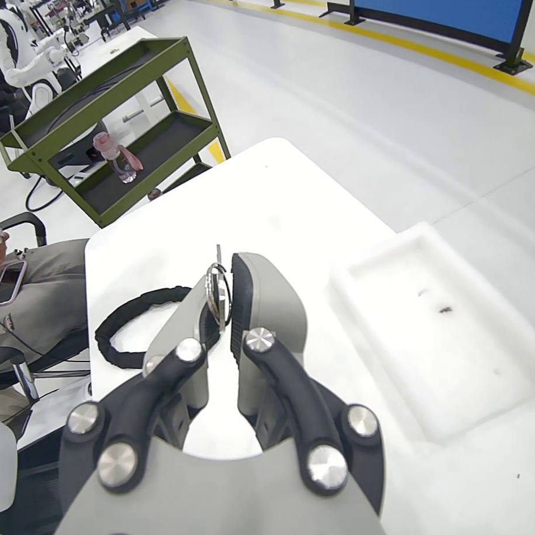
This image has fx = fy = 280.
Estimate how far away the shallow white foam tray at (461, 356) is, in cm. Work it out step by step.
Real span ~ 25.4 cm
Edge pixels: (395, 235), (502, 410)
Span in the image = sqrt((502 - 395)**2 + (410 - 235)**2) = 205 px
Distance from the camera = focal length * real span / span in the image = 280 * 25.4 / 205 = 34.7 cm
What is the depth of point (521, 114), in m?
1.288
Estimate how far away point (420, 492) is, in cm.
28.5
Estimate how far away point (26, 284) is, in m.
0.798
